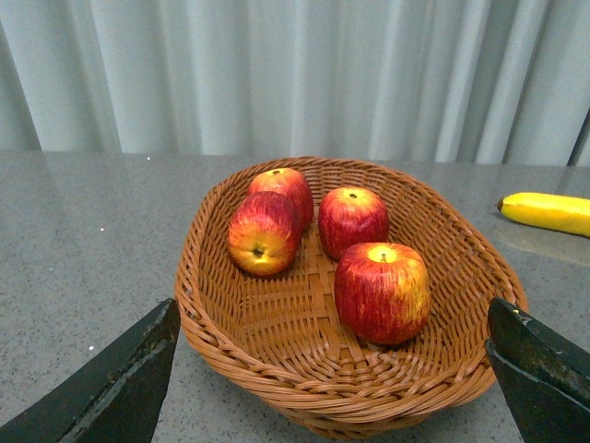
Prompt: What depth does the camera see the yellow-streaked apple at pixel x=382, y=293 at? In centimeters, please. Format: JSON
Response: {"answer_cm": 23.6}

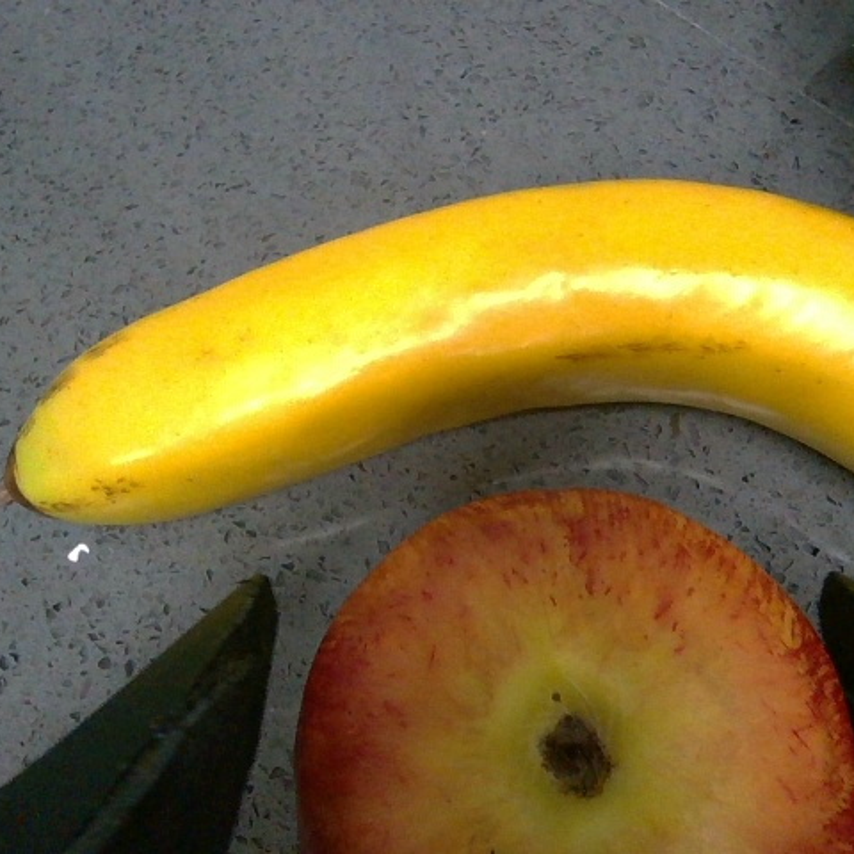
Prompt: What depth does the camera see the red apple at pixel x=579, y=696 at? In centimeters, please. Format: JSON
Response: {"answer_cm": 6.8}

